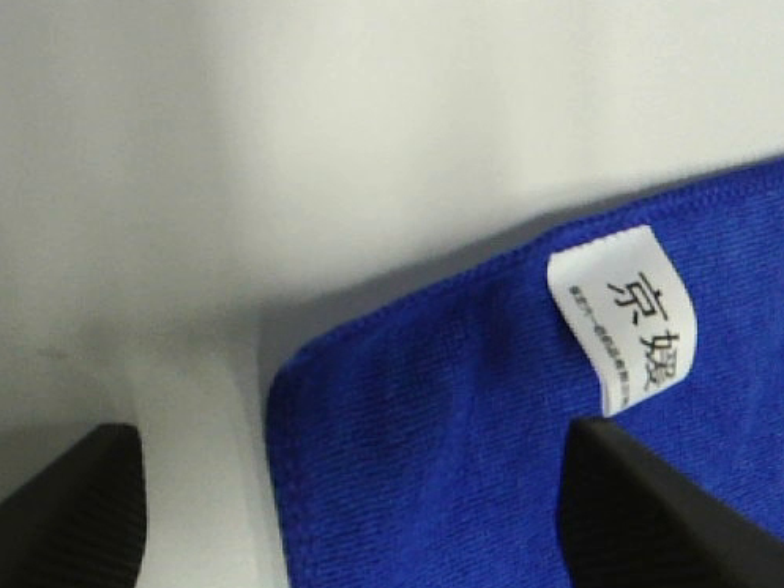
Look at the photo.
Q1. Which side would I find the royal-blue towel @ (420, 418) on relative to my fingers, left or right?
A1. Right, that's it.

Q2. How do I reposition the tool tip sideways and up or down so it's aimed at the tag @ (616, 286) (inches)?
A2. About 2 inches to the right and 1 inch up.

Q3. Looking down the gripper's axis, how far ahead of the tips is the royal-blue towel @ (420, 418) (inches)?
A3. Estimated 1 inch.

